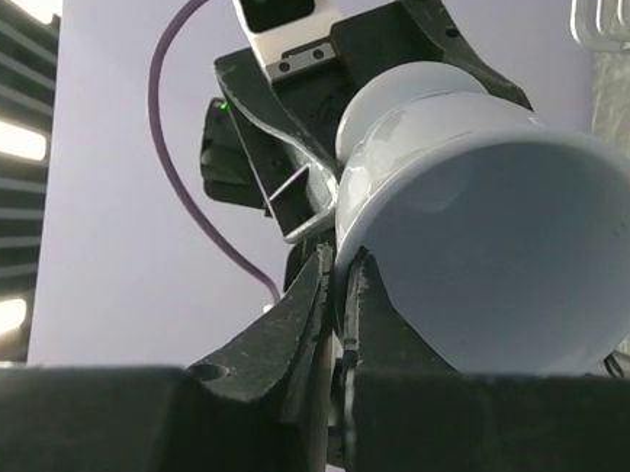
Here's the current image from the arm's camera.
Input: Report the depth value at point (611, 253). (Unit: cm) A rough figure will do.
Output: Its depth is about 15 cm.
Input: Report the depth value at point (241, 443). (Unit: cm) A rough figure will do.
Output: Its depth is about 5 cm.
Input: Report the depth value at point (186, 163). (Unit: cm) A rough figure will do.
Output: Its depth is about 90 cm.
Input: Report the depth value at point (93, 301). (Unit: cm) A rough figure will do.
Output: Its depth is about 91 cm.
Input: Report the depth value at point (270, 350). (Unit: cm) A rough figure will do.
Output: Its depth is about 8 cm.
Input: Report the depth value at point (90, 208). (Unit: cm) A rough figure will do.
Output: Its depth is about 91 cm.
